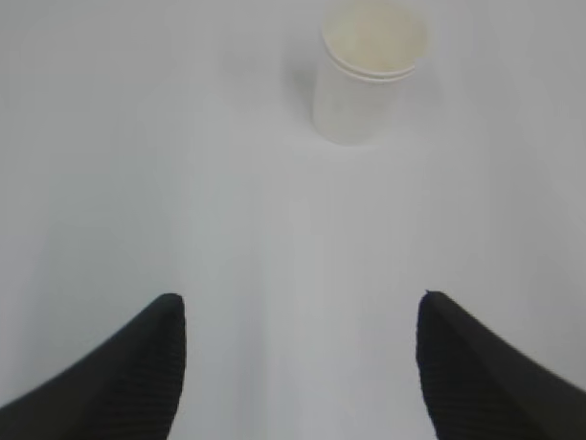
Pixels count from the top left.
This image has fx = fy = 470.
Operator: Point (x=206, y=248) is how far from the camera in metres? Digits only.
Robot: 0.316
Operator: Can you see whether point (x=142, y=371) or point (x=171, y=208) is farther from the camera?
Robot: point (x=171, y=208)
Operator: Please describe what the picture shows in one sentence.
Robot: The picture shows a pale, cup-like cylindrical object on a plain light grey surface, with two dark gripper fingers at the lower edge.
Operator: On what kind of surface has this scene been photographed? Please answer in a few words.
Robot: A plain, light grey surface.
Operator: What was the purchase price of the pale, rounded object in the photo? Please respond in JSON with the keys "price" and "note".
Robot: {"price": null, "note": "The price cannot be determined from the photo."}
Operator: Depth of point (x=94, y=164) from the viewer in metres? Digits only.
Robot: 0.334
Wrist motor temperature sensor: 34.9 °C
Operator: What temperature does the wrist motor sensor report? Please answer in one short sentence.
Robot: The wrist motor sensor reports 34.9 °C.
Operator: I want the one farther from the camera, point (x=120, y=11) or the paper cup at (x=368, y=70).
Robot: point (x=120, y=11)
